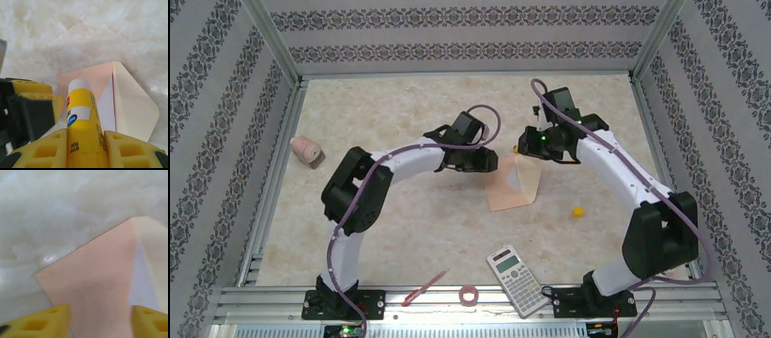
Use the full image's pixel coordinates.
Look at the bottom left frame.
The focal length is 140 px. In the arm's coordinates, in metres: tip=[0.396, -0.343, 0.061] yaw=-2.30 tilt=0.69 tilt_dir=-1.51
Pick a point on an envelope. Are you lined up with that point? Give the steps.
Envelope: pixel (94, 276)
Spot straight below the gripper: (77, 297)
Offset right in the image ~ 0.017 m
Offset up in the image ~ 0.018 m
Image right, in the arm's axes = (cos(yaw), sin(yaw)) = (cos(-2.30), sin(-2.30)) = (-0.666, -0.746)
Image up, in the arm's axes = (-sin(yaw), cos(yaw)) = (0.746, -0.666)
Move = offset right * image right + offset up * image up = 0.017 * (-0.666, -0.746) + 0.018 * (0.746, -0.666) = (0.002, -0.025) m
New position = tip + move = (0.396, -0.343) + (0.002, -0.025) = (0.398, -0.368) m
Distance to move = sqrt(0.002**2 + (-0.025)**2) = 0.025 m
Lined up (within 0.02 m)? 0.025 >= 0.02, so no
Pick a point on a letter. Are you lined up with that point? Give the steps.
Letter: pixel (142, 287)
Spot straight below the gripper: (77, 297)
Offset right in the image ~ 0.076 m
Offset up in the image ~ 0.004 m
Image right, in the arm's axes = (cos(yaw), sin(yaw)) = (cos(-2.30), sin(-2.30)) = (-0.666, -0.746)
Image up, in the arm's axes = (-sin(yaw), cos(yaw)) = (0.746, -0.666)
Move = offset right * image right + offset up * image up = 0.076 * (-0.666, -0.746) + 0.004 * (0.746, -0.666) = (-0.048, -0.059) m
New position = tip + move = (0.396, -0.343) + (-0.048, -0.059) = (0.348, -0.402) m
Distance to move = sqrt((-0.048)**2 + (-0.059)**2) = 0.076 m
Lined up (within 0.02 m)? 0.076 >= 0.02, so no
